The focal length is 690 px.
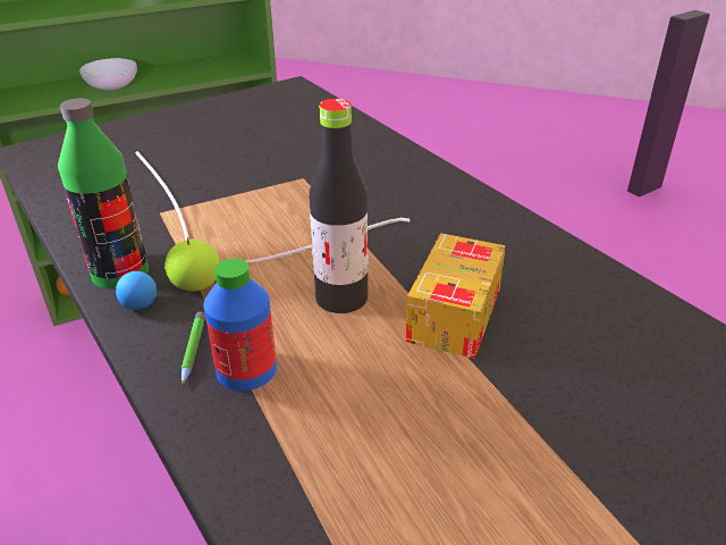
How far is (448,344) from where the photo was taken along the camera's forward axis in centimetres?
70.4

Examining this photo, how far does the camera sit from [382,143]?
1.110m

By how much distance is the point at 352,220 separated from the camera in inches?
27.41

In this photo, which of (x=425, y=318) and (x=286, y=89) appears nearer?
(x=425, y=318)

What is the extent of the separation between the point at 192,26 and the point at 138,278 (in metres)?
1.380

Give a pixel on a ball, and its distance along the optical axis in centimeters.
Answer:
(136, 290), 74.5 centimeters

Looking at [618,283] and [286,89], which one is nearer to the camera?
[618,283]

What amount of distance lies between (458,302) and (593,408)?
0.527 ft

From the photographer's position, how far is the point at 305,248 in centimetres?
86.1

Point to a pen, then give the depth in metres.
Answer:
(192,346), 0.706 metres

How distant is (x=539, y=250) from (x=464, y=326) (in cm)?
22.9

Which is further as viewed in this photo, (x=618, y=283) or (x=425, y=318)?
(x=618, y=283)

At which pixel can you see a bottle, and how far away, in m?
(100, 198), 0.735 m

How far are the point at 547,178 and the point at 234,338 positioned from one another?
7.513 ft

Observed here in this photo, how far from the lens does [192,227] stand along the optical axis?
90.9 centimetres

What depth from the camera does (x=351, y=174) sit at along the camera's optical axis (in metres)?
0.678

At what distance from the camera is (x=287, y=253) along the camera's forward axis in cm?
85.2

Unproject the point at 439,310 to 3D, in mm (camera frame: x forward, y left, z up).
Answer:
(683, -76, -38)

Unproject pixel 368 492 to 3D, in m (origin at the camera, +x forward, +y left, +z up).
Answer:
(0.574, -0.004, -0.183)

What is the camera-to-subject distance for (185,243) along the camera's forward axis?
0.777m
